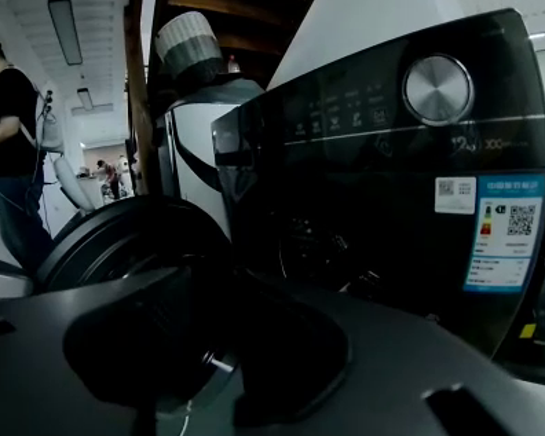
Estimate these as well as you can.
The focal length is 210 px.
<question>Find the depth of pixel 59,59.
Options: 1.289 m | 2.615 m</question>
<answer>1.289 m</answer>
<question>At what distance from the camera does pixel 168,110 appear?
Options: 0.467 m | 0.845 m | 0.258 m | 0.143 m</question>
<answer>0.845 m</answer>
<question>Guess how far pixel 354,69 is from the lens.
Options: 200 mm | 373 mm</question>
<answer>200 mm</answer>
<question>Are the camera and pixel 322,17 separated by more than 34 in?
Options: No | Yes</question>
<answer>Yes</answer>
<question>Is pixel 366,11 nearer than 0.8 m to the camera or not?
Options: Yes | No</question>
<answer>No</answer>
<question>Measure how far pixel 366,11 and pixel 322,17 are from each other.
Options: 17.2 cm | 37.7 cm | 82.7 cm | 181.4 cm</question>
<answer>37.7 cm</answer>
